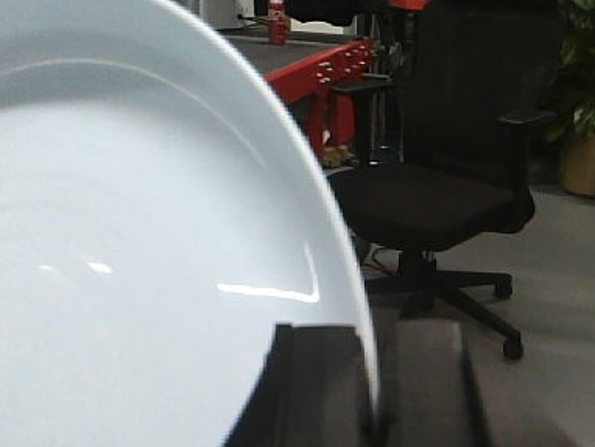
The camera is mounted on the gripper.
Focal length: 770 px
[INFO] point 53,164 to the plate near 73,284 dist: 1.1 inches.
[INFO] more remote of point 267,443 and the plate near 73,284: The plate near 73,284.
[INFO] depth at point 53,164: 7.4 inches.
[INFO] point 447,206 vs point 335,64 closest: Point 447,206.
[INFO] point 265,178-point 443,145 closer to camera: Point 265,178.
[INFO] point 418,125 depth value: 90.8 inches.
